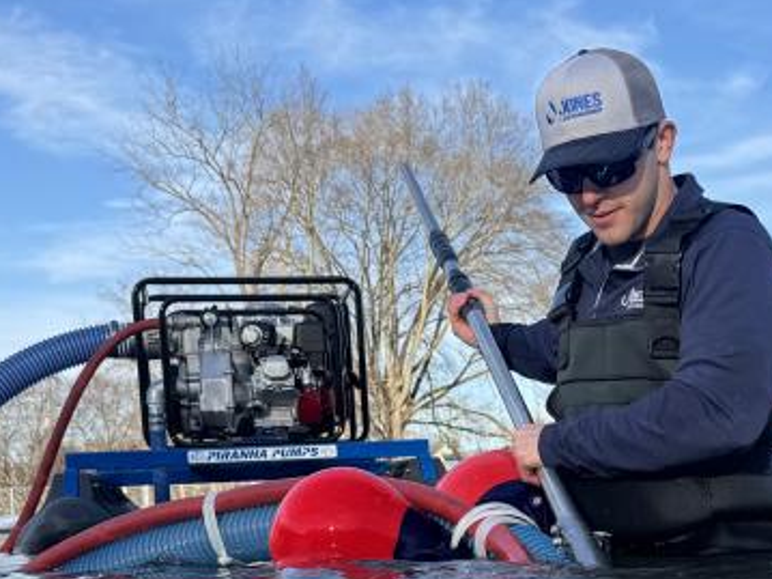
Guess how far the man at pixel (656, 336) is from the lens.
approx. 341.3 cm
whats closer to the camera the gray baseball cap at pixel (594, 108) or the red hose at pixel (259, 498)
the gray baseball cap
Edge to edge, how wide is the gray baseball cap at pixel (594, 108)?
approx. 19.5 cm
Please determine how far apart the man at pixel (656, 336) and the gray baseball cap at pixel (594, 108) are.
approx. 40.1 cm
